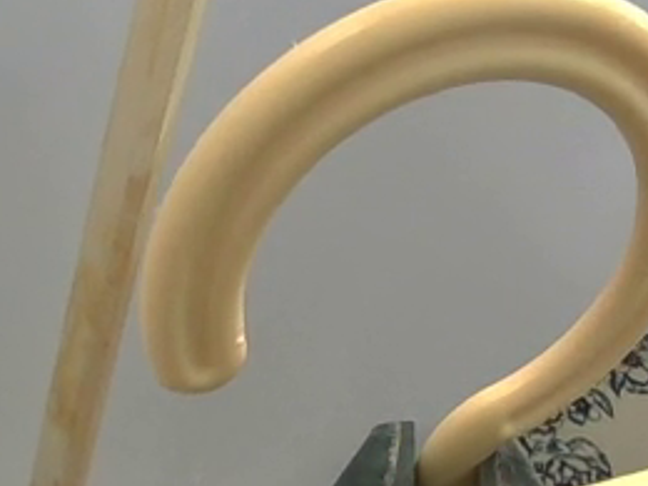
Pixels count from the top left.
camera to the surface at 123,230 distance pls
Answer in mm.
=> 436 millimeters
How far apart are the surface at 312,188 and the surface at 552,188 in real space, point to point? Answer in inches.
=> 7.4 inches
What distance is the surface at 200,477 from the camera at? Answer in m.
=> 0.698 meters
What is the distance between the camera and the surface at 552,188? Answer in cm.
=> 69.7 centimeters
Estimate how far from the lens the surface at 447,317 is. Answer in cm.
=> 72.0 centimeters
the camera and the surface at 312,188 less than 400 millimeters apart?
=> no
